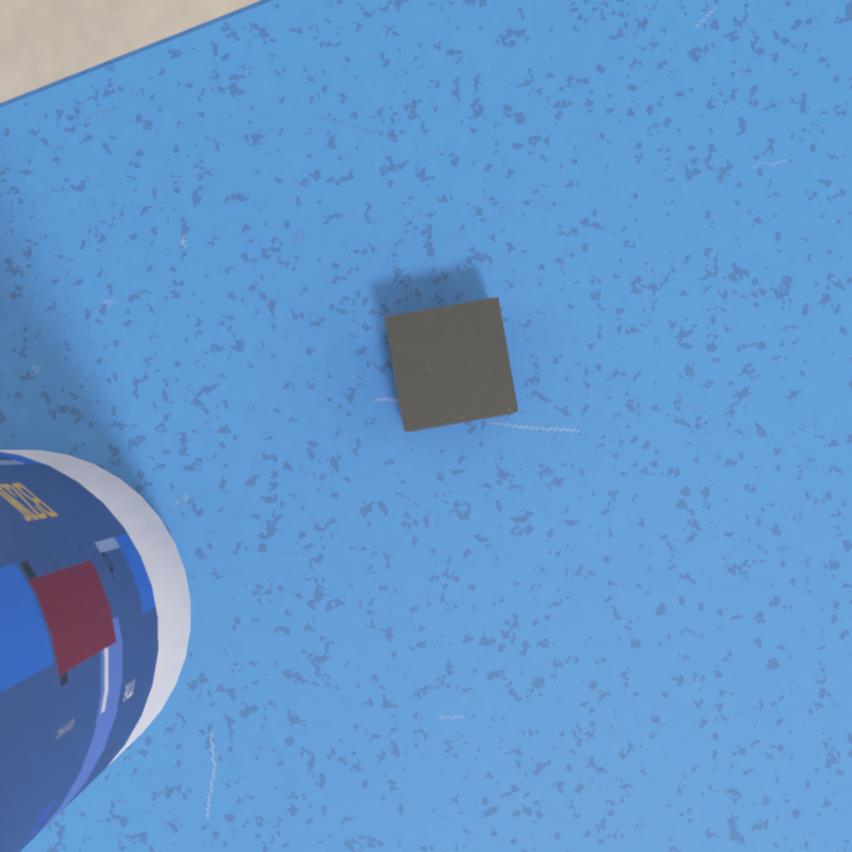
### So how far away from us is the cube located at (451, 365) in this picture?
about 311 mm

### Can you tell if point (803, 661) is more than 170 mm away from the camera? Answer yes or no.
yes

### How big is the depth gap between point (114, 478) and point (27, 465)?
about 50 mm

